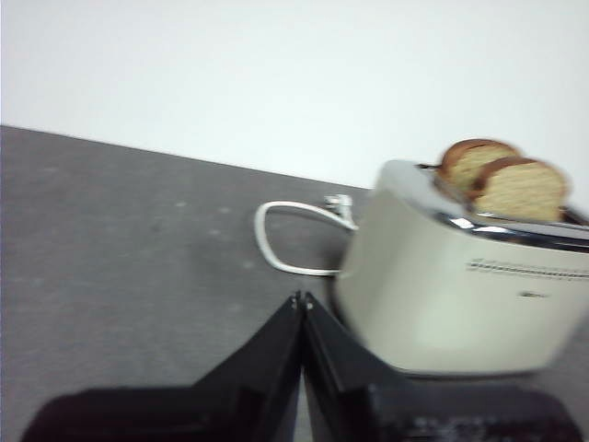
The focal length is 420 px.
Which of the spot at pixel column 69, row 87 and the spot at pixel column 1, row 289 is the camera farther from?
spot at pixel column 69, row 87

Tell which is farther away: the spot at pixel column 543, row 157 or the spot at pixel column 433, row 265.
spot at pixel column 543, row 157

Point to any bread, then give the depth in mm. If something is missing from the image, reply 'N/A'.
column 519, row 189, 382mm

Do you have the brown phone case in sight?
no

